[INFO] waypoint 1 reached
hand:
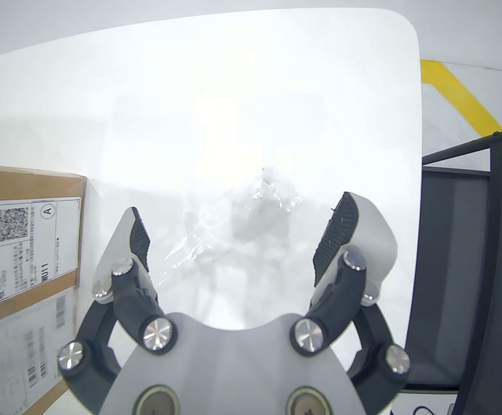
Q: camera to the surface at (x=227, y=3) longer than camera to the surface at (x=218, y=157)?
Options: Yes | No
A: Yes
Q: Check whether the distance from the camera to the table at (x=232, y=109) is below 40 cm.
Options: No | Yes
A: Yes
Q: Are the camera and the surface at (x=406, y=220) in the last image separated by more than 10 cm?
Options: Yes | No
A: Yes
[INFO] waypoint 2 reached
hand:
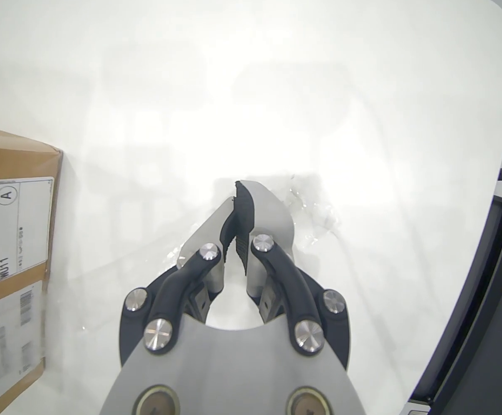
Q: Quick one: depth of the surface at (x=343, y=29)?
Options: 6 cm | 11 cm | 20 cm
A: 11 cm
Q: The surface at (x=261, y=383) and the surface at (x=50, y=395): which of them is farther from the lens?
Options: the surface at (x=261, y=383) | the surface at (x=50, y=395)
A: the surface at (x=50, y=395)
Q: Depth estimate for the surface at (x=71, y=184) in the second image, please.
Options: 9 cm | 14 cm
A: 14 cm
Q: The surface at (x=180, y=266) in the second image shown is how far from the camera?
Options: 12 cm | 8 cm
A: 8 cm
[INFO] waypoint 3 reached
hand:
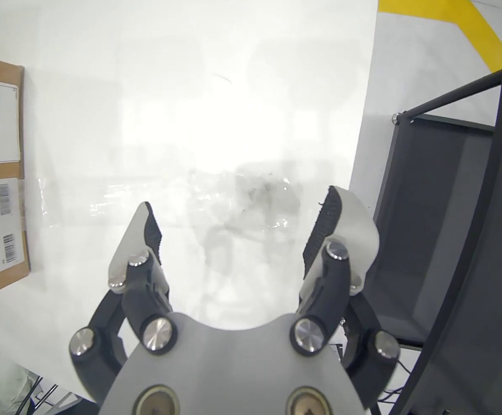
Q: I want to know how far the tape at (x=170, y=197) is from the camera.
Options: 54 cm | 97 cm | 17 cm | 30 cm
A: 17 cm
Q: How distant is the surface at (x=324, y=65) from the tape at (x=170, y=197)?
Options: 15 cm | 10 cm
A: 15 cm
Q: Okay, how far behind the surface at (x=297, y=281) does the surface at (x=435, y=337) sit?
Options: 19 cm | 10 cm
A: 19 cm
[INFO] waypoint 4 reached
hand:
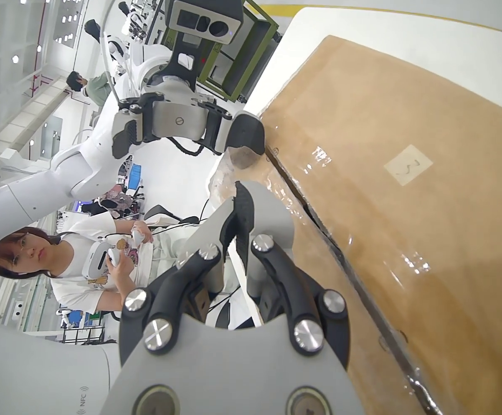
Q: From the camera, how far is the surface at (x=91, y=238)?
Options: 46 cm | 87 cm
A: 87 cm
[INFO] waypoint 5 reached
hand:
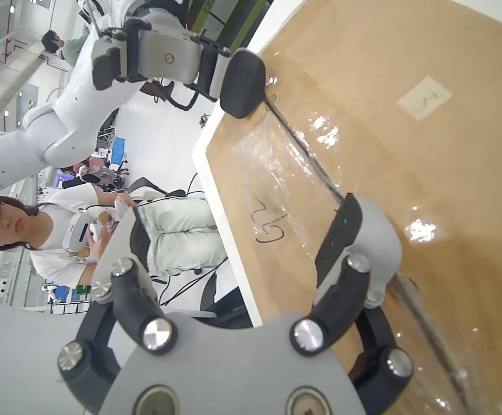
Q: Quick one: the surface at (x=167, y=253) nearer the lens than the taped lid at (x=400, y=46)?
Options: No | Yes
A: No
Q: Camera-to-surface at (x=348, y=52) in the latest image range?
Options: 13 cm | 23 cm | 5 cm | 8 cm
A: 13 cm
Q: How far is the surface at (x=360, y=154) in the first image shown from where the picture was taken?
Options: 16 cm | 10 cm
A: 16 cm
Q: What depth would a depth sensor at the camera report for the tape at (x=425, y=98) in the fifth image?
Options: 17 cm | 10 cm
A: 10 cm
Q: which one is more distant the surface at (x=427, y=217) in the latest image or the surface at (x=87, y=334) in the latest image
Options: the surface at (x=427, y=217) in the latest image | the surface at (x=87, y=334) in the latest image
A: the surface at (x=427, y=217) in the latest image
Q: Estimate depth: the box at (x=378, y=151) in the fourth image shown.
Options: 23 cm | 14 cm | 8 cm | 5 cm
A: 14 cm
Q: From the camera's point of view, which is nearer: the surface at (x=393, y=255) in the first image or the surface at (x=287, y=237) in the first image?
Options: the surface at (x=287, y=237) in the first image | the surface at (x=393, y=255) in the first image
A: the surface at (x=393, y=255) in the first image
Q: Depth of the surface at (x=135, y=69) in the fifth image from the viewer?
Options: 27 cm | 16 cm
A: 16 cm
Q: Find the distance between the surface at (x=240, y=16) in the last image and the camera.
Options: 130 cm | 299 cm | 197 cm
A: 130 cm
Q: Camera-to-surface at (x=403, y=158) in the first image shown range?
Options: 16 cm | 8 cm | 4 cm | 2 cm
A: 16 cm
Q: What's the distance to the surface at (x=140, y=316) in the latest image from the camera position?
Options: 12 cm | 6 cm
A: 6 cm
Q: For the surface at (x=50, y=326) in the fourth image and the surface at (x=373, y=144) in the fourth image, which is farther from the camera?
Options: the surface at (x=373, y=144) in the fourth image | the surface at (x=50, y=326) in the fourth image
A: the surface at (x=50, y=326) in the fourth image
